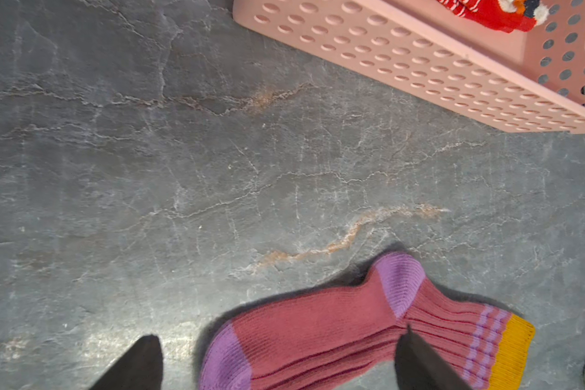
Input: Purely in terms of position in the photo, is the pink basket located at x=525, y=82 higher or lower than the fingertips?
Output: The pink basket located at x=525, y=82 is higher in the photo.
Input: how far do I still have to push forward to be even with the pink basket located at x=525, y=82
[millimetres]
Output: 115 millimetres.
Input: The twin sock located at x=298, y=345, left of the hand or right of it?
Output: My answer: right.
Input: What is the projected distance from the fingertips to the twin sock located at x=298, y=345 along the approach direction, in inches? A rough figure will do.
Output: Around 3 inches forward.
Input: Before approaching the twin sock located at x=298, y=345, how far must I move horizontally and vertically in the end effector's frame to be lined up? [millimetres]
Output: Aligning the claw with the twin sock located at x=298, y=345 in gripper coordinates takes 18 millimetres to the right and 107 millimetres down.
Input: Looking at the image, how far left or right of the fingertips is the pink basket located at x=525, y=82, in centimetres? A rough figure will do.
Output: 14 centimetres to the right to line up with the pink basket located at x=525, y=82.
